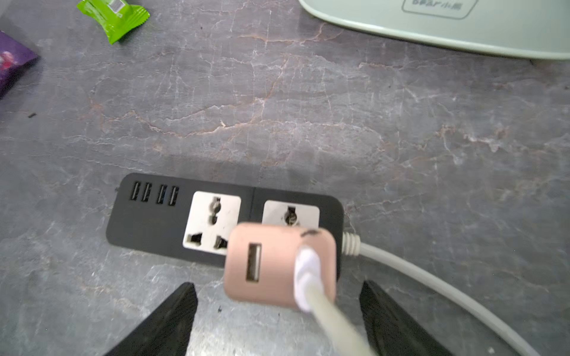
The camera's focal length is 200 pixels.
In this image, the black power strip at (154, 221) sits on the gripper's left.
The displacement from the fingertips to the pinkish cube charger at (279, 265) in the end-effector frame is 0.00 m left, 0.03 m up and 0.01 m back.
